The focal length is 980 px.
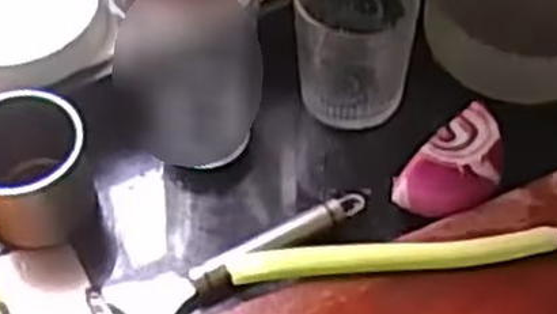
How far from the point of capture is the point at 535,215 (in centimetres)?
59.8

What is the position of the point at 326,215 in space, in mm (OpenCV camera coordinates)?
(30, 36, 612)

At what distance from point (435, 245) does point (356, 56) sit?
134mm

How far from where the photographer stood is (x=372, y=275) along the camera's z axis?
58.0 cm

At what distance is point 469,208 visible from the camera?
0.605 meters

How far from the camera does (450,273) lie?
1.901 feet

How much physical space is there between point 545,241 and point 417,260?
77mm

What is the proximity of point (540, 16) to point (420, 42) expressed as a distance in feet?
0.318

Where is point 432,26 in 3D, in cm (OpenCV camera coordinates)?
(11.0, -9.3, 69.6)

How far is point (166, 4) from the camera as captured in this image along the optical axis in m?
0.628

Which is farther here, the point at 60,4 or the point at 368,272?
the point at 60,4

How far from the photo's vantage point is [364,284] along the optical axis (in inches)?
22.73

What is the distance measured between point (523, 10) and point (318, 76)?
14.0 centimetres

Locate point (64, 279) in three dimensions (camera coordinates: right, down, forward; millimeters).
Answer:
(-133, 76, 626)

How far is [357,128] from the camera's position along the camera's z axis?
0.678 metres

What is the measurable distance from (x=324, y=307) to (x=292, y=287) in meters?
0.024

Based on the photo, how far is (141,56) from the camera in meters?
0.640

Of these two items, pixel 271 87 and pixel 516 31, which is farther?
pixel 271 87

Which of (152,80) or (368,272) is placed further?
(152,80)

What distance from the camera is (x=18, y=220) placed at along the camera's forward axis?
0.612 m

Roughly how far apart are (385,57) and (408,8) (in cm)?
3.6
